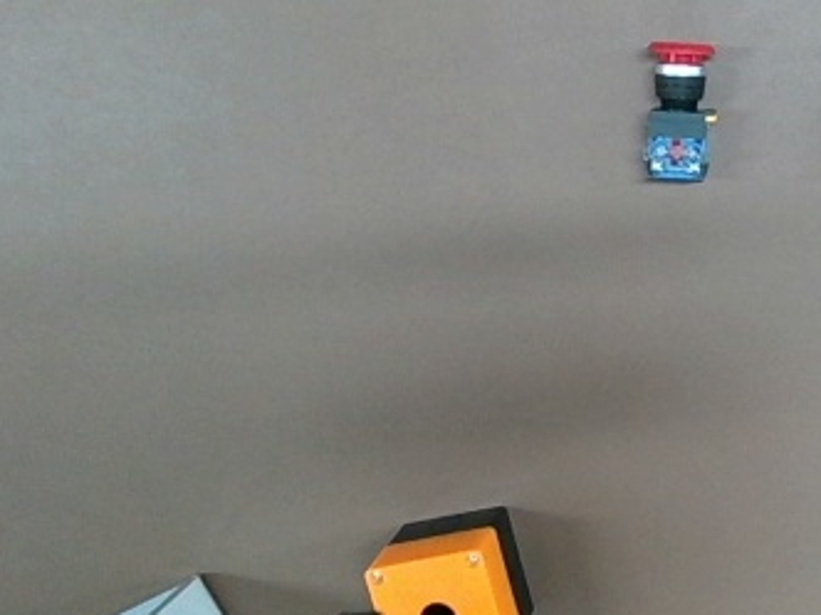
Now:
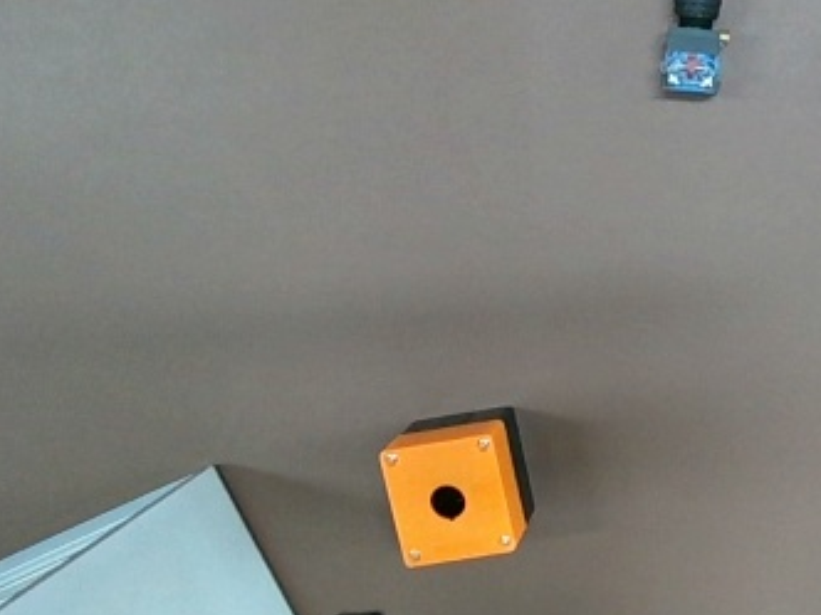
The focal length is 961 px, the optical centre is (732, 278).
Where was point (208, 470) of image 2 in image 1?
[195, 581]
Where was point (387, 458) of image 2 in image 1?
[372, 576]
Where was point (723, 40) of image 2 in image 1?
[709, 122]
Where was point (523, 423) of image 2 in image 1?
[517, 524]
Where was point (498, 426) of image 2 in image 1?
[489, 535]
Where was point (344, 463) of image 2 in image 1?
[334, 566]
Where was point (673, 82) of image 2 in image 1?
[657, 170]
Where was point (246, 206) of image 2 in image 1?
[216, 309]
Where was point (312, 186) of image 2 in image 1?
[284, 287]
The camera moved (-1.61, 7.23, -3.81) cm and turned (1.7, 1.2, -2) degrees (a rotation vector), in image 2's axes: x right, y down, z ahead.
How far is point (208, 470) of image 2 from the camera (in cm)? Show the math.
Match in image 1: (195, 581)
Lens distortion: small
With the camera's turn undone = (195, 581) rotated by (-1.7, -1.2, 2) degrees = (152, 597)
Parallax in y = 597 - 470 = 127 px
Pixels from centre = 597 - 278 = 319 px
Depth = (focal length · move down - pixels from centre · move ahead) / parallax = (961 · 7.23 - 319 · (-3.81)) / 127 = (6948.03 - (-1215.39)) / 127 = 8163.42 / 127 = 64.3 cm
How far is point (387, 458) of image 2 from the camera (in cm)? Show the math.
Match in image 1: (372, 576)
Lens distortion: small
With the camera's turn undone = (372, 576) rotated by (-1.7, -1.2, 2) degrees = (334, 597)
Parallax in y = 597 - 458 = 139 px
Pixels from centre = 597 - 278 = 319 px
Depth = (focal length · move down - pixels from centre · move ahead) / parallax = (961 · 7.23 - 319 · (-3.81)) / 139 = (6948.03 - (-1215.39)) / 139 = 8163.42 / 139 = 58.7 cm
